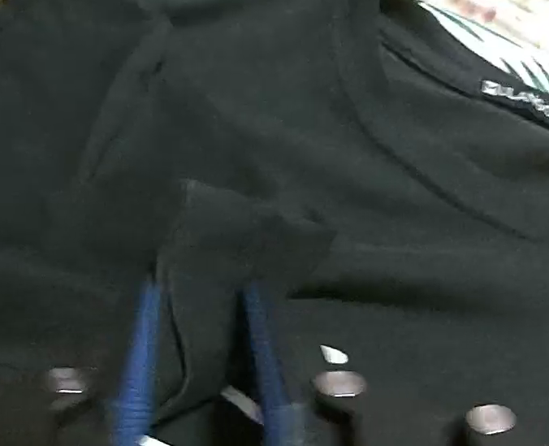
Q: Give me the range from the camera to point column 369, row 199.
A: 15.1cm
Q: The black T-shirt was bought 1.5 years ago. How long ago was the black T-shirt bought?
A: 1.5 years ago
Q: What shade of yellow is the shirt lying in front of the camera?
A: It's black, not yellow.
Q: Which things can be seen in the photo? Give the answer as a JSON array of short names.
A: ["black T-shirt", "blue gripper fingers", "shiny metal screw heads or studs", "neck label", "leaf-patterned fabric or surface"]
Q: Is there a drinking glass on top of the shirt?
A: No, there is no drinking glass on the shirt.
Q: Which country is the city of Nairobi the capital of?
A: Nairobi is the capital of Kenya.
